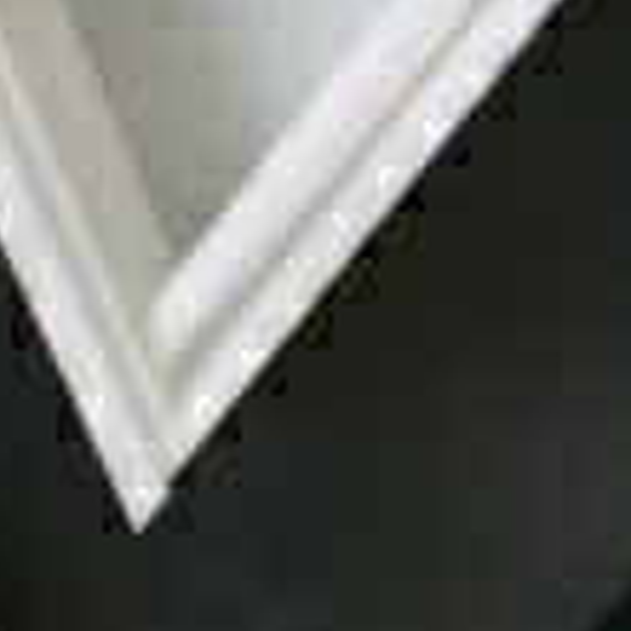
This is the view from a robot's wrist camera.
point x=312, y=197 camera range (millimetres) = 146
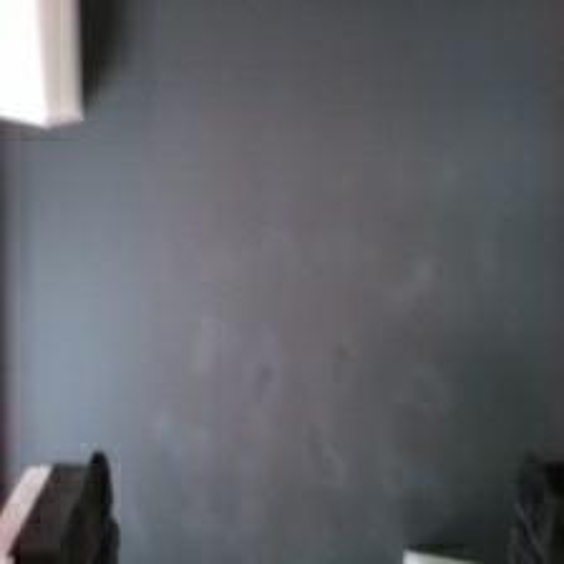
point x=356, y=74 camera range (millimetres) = 182
